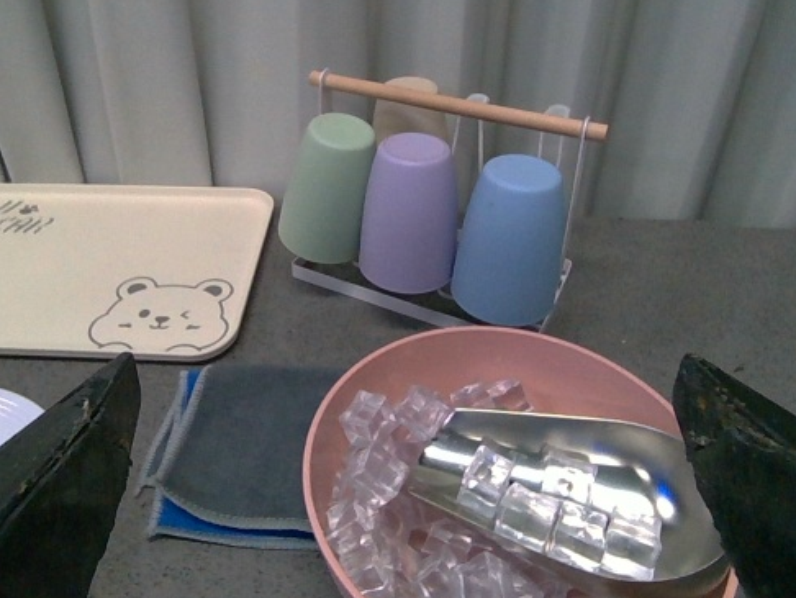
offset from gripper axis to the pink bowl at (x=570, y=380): 0.128 m right and 0.202 m down.
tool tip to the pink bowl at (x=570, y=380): 0.319 m.
